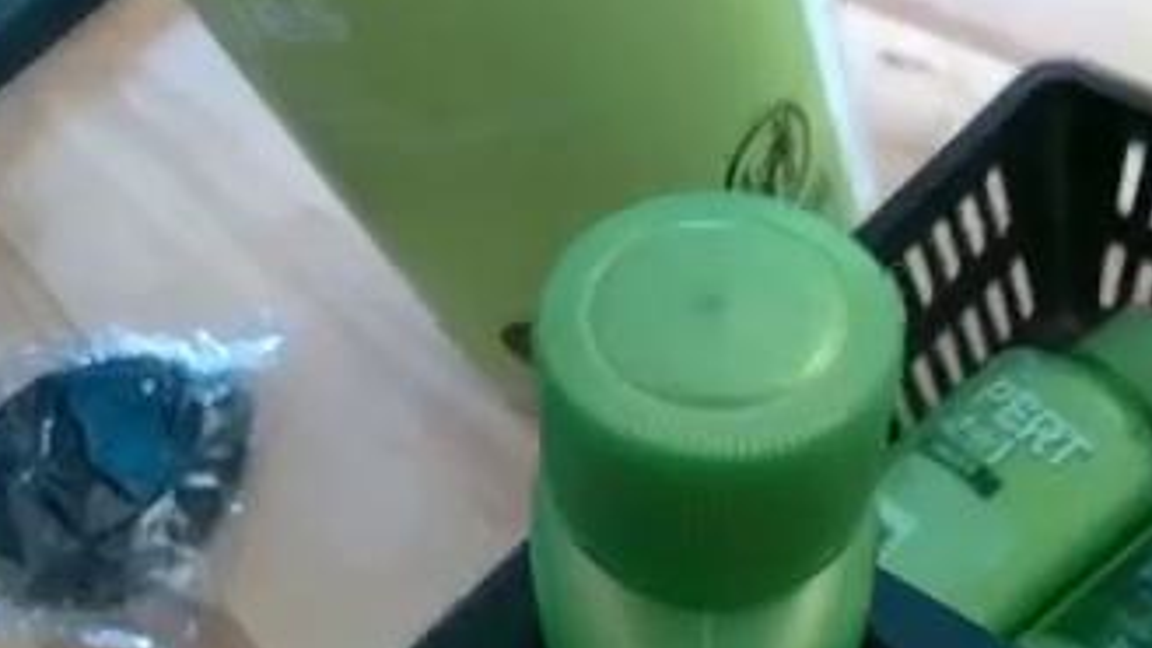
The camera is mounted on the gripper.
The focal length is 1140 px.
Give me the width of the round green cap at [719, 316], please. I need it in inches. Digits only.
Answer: 0.8
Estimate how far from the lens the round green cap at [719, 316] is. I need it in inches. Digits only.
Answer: 2.5
